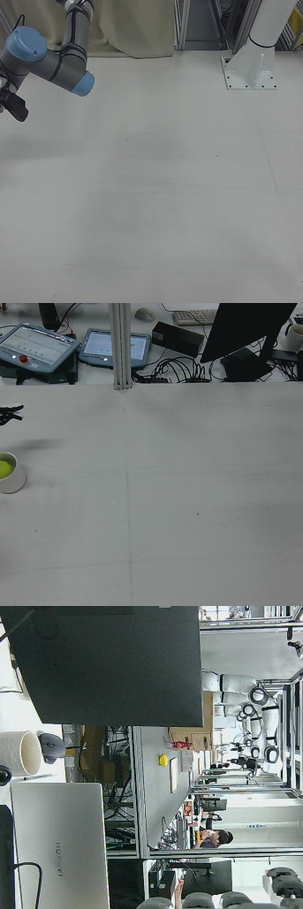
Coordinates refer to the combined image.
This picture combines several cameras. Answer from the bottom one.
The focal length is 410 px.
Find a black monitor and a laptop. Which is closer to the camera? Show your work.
Black monitor: at (101, 652), depth ≈ 69.1 cm
Laptop: at (58, 855), depth ≈ 85.7 cm
Comparison: 69.1 < 85.7
Closer to the camera: black monitor
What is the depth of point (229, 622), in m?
1.57
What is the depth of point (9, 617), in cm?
65.7
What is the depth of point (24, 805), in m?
0.84
